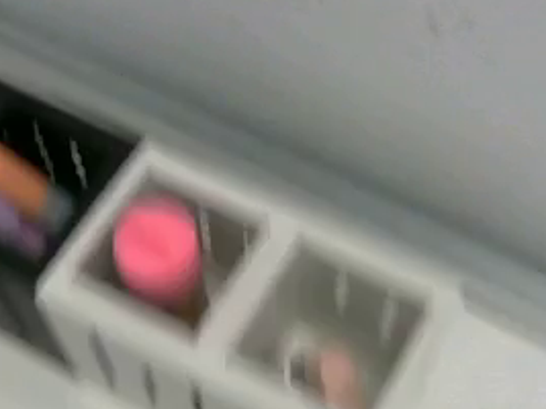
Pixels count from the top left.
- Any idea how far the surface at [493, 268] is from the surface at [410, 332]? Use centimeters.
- approximately 18.9 centimeters
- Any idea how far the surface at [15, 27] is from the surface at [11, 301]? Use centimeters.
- approximately 35.3 centimeters
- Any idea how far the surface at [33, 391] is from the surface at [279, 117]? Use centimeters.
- approximately 27.3 centimeters
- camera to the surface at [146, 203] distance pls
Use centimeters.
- approximately 40.1 centimeters
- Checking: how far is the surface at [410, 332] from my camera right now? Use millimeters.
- approximately 414 millimeters
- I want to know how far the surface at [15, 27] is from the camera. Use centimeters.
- approximately 71.3 centimeters
